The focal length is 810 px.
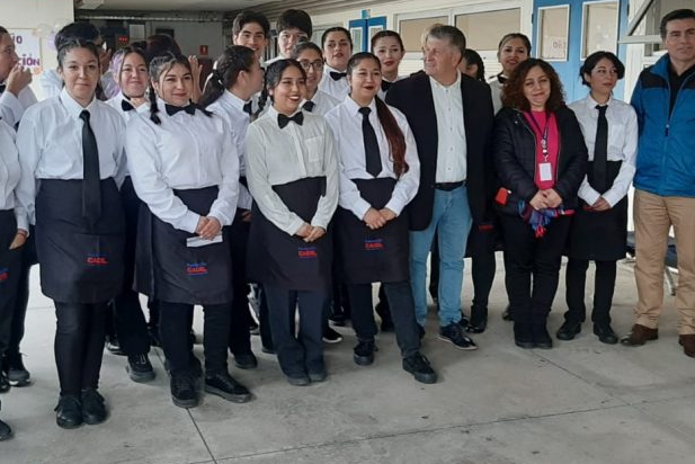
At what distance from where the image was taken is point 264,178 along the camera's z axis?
3.78 metres

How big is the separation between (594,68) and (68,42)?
2766 millimetres

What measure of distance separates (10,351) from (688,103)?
12.1ft

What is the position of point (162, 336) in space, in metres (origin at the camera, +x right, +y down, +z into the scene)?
(-0.86, 0.49, 3.78)

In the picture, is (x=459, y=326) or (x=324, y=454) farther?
(x=459, y=326)

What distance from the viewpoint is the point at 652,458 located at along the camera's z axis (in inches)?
132

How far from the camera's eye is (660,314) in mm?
5192

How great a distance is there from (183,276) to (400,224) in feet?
3.75

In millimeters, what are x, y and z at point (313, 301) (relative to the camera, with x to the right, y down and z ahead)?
(-166, 336, 3968)

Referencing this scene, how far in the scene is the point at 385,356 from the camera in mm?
4436

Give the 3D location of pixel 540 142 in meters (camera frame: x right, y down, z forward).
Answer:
(1.02, -0.48, 4.34)

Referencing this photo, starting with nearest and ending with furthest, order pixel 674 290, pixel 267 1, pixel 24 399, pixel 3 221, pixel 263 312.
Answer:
pixel 3 221, pixel 24 399, pixel 263 312, pixel 674 290, pixel 267 1

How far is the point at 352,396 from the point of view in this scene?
3.90 meters

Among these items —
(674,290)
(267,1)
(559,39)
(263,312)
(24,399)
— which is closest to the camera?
(24,399)

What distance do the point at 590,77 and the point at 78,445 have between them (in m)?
3.21

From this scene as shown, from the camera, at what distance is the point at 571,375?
4.20 meters

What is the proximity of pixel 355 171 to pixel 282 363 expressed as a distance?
1.02 m

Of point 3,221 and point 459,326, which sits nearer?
point 3,221

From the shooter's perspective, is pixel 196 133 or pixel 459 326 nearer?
pixel 196 133

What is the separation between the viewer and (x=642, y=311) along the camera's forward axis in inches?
183

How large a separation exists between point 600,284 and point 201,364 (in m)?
2.29

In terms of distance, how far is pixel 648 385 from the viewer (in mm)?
4092

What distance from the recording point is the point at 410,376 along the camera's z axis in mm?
4153
